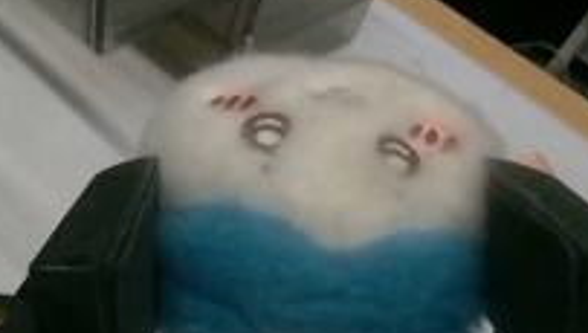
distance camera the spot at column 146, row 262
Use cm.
Its depth is about 8.0 centimeters.
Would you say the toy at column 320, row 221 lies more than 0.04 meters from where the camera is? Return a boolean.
true
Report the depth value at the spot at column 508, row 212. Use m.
Around 0.086 meters.
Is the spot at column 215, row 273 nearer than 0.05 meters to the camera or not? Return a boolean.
false
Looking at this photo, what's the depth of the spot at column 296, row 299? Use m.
Depth: 0.078 meters.
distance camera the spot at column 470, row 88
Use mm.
The spot at column 470, row 88 sits about 418 millimeters away.
